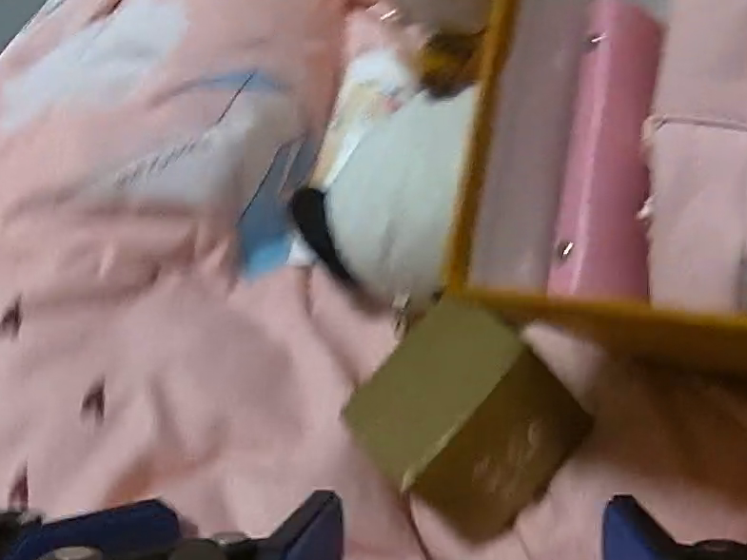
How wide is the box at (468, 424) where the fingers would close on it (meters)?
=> Just about 0.072 meters.
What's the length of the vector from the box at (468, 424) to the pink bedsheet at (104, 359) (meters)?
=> ~0.156 meters
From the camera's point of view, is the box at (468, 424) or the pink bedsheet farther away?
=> The pink bedsheet is deeper.
